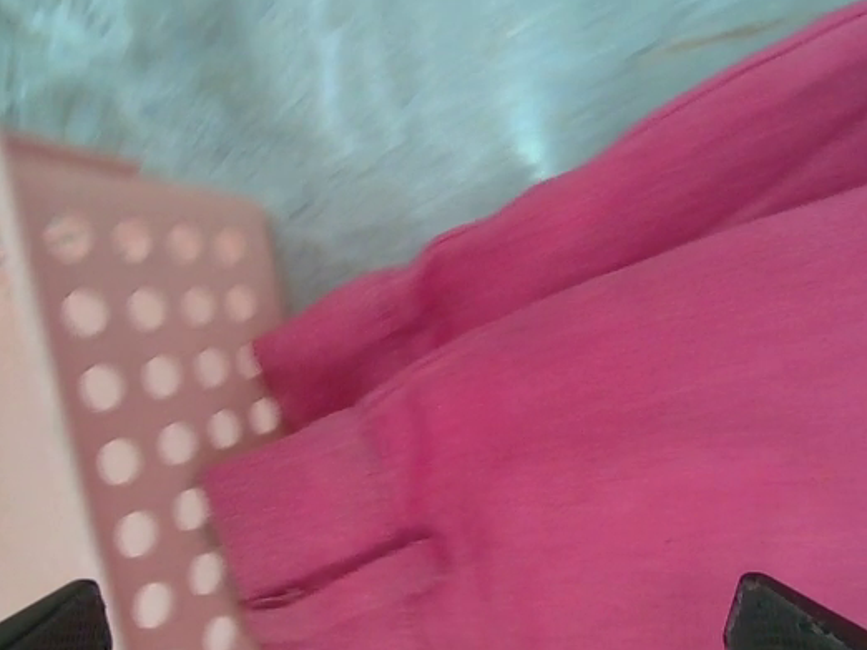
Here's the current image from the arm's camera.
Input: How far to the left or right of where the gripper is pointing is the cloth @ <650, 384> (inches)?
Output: 2.0 in to the right.
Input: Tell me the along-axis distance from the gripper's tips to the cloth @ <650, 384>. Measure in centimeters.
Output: 5.7 cm.
